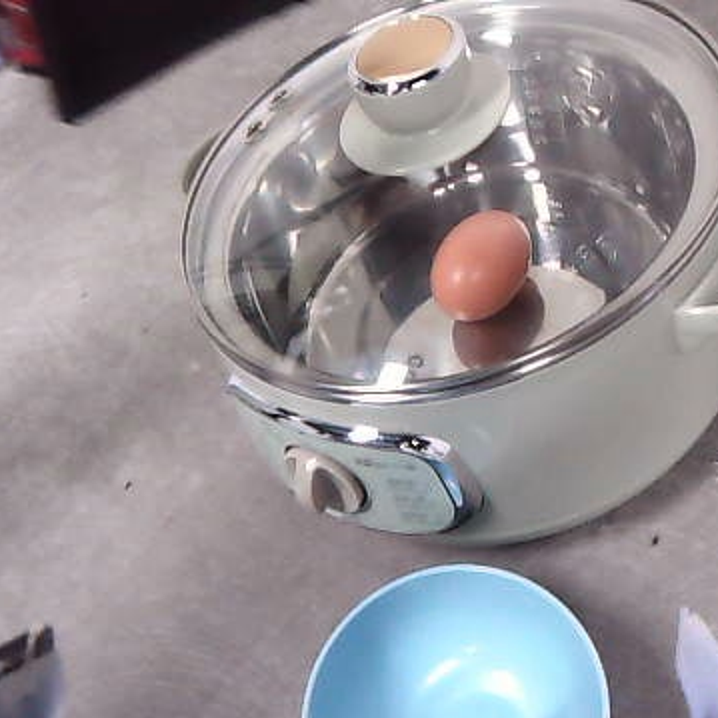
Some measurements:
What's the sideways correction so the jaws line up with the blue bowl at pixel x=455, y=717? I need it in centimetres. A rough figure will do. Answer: Right: 3 centimetres.
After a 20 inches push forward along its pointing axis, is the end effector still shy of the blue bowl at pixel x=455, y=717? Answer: Nope.
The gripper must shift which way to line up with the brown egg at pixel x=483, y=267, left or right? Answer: Right.
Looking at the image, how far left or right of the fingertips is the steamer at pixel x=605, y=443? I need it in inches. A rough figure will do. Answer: Right: 4 inches.
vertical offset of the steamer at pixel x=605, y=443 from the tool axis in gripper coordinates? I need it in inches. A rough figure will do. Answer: Down: 2 inches.
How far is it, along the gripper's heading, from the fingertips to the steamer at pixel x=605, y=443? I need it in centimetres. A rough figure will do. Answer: Approx. 22 centimetres.
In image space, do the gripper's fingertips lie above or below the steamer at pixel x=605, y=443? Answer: Below.
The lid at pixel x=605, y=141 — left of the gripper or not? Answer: Nope.
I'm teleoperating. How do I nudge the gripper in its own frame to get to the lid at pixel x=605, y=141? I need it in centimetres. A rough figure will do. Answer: Right: 11 centimetres, up: 7 centimetres and forward: 34 centimetres.
